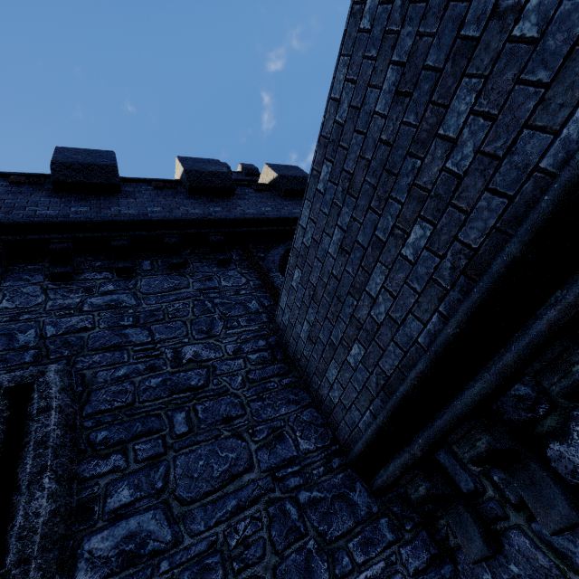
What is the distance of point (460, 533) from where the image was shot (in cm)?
285

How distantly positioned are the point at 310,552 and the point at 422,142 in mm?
4038

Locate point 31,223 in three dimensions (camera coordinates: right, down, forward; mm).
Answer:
(-4952, -1275, 5551)

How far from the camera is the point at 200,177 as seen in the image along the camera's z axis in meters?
8.26

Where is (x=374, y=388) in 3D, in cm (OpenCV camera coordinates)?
(93, 108, 315)

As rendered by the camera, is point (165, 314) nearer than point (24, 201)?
Yes

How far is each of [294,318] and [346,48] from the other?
3353 mm

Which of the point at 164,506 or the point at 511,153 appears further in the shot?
the point at 164,506

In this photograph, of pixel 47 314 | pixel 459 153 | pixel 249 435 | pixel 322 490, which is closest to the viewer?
pixel 459 153

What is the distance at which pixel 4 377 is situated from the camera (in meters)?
3.50

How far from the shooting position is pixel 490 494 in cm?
270

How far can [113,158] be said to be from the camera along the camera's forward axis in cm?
768

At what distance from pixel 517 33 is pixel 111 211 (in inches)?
286

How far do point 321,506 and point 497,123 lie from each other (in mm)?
3974

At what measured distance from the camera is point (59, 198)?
21.5 ft

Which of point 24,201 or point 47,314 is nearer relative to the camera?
point 47,314

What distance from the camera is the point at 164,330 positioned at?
191 inches

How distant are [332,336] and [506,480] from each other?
6.88 feet

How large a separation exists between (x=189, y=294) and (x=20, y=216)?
145 inches

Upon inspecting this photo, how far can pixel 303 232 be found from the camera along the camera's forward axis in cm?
400

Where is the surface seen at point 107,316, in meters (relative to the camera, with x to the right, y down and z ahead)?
(-3.05, 0.45, 4.84)

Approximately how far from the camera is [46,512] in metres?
2.67

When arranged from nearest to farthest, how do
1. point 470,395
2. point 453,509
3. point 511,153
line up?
point 511,153 < point 470,395 < point 453,509
